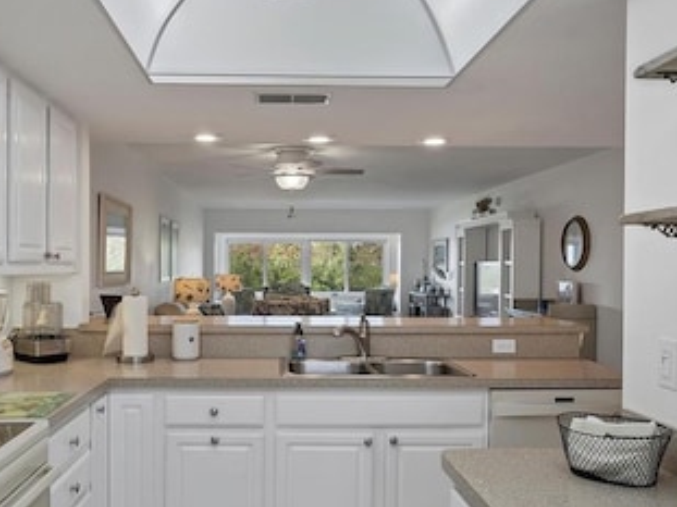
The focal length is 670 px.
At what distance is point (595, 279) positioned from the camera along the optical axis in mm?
5609

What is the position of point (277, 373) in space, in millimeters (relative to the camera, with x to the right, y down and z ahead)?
(-263, 506, 2768)

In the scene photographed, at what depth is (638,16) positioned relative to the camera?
1877 mm

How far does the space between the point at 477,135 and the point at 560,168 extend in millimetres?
2883

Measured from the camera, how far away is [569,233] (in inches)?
240

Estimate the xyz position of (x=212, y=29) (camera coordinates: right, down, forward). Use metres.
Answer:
(-0.52, -0.90, 2.68)

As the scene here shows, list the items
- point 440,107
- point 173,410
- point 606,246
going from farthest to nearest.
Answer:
point 606,246 > point 440,107 > point 173,410

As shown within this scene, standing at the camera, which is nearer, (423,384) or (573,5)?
(573,5)

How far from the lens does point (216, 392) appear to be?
2.66 metres

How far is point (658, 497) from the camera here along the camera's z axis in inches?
56.7

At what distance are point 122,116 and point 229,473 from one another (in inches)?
71.4

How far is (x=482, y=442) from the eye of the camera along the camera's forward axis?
8.97 ft

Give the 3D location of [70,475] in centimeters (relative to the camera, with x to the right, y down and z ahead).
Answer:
(-92, 76, 217)

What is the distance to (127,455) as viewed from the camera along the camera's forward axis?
2614 millimetres

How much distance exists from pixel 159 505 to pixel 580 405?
1767 millimetres

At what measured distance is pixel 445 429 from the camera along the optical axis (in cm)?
273

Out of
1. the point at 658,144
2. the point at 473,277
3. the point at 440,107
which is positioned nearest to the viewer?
the point at 658,144

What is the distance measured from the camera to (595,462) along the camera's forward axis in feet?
4.93

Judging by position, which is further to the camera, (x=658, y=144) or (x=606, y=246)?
(x=606, y=246)

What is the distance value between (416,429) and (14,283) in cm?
209

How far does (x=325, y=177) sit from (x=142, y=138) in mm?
3546

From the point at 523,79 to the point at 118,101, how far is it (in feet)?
5.77

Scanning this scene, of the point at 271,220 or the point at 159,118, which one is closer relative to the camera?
the point at 159,118
